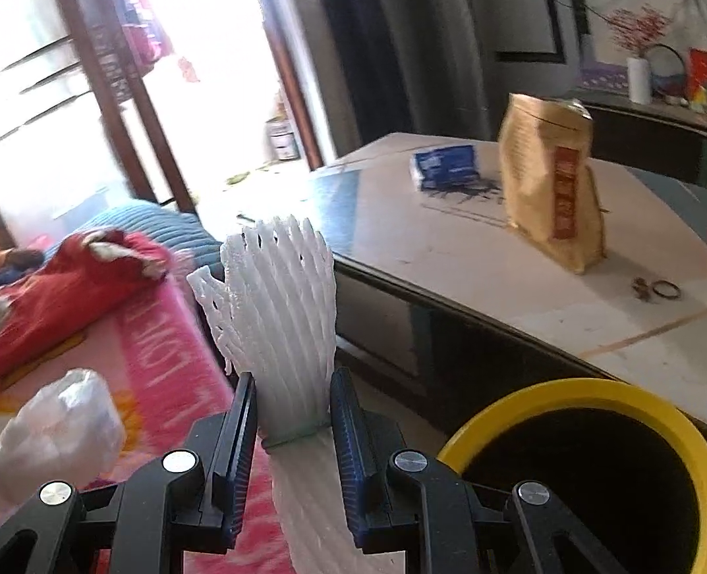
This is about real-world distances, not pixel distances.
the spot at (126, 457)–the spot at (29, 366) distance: 12 inches.
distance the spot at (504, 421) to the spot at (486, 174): 30 inches.
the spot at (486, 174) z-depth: 37 inches.
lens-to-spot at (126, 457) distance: 11 inches.
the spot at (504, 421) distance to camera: 13 inches.
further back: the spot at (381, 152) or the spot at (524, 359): The spot at (381, 152).
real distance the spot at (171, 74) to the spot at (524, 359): 92 inches.
